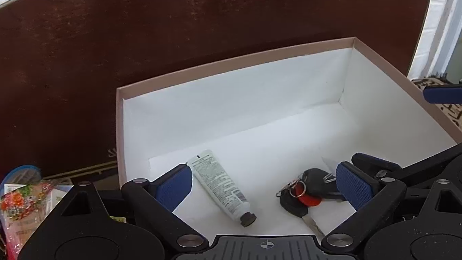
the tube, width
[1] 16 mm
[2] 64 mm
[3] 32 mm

3

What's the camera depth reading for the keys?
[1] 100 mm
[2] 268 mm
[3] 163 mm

2

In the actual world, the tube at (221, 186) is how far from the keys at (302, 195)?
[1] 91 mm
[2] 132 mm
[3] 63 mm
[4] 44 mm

1

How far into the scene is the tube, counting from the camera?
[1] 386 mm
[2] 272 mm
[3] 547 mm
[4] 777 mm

2

